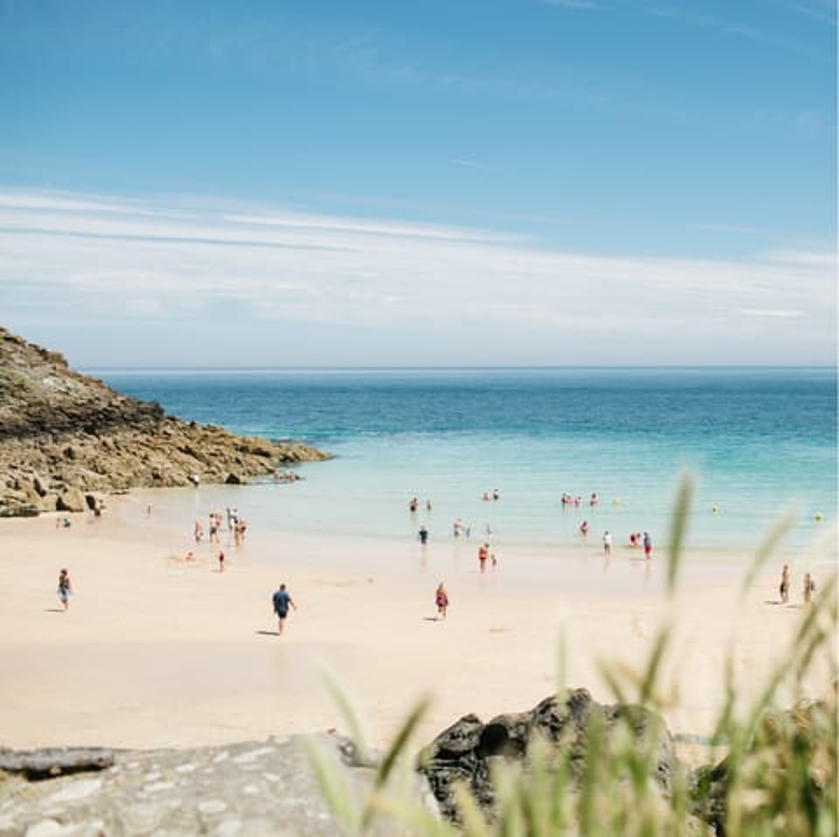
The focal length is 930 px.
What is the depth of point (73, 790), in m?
5.980
